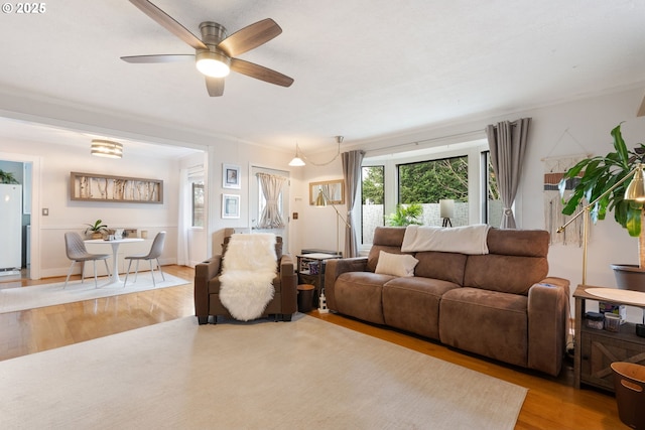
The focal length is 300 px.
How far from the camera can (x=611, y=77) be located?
281 cm

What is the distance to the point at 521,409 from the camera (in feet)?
5.68

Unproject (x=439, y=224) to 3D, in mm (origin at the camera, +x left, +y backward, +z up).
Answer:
(-1805, -4570, -139)

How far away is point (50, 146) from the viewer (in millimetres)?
5418

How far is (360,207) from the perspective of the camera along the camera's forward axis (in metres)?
5.37

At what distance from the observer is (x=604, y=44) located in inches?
89.7

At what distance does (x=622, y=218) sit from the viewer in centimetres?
235

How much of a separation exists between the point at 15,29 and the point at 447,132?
448cm

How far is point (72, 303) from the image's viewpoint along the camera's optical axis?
3.78 metres

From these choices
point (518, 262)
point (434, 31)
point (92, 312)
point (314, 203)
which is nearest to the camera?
point (434, 31)

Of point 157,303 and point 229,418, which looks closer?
point 229,418

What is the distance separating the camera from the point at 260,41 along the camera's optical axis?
1918 mm

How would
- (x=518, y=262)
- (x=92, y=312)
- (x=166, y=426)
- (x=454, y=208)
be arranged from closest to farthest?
(x=166, y=426), (x=518, y=262), (x=92, y=312), (x=454, y=208)

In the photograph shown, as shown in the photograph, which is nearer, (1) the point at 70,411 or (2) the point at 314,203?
(1) the point at 70,411

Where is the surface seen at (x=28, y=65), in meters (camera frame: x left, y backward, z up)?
(2.62, -2.65, 1.33)

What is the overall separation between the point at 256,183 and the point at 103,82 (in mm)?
2762

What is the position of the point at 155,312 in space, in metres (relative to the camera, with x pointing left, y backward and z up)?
(1.94, -3.46, -1.14)

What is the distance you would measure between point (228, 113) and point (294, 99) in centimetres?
105

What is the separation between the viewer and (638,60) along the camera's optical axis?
8.27 ft

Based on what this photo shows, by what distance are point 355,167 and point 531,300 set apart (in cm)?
346

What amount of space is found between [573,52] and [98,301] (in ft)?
18.7

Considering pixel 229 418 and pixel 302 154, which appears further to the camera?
pixel 302 154

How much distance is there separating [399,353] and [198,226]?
18.1 feet
